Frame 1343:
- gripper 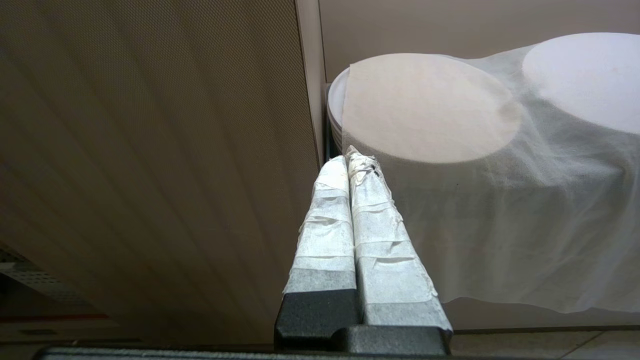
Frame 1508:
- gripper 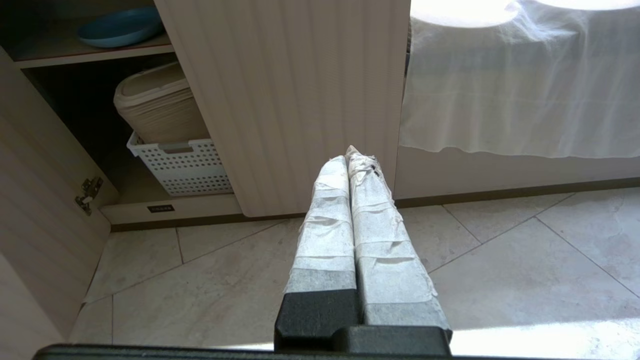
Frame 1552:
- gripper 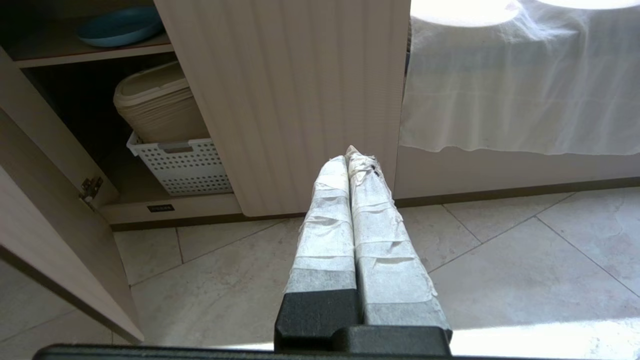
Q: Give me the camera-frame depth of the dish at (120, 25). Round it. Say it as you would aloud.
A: Thirty inches.
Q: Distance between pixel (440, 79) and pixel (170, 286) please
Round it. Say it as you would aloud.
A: Thirty-one inches.
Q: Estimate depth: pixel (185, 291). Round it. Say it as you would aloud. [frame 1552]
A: Thirty-one inches.
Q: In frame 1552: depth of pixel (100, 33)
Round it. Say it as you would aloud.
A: Twenty-eight inches.
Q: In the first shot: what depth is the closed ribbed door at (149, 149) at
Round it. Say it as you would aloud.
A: Eleven inches.
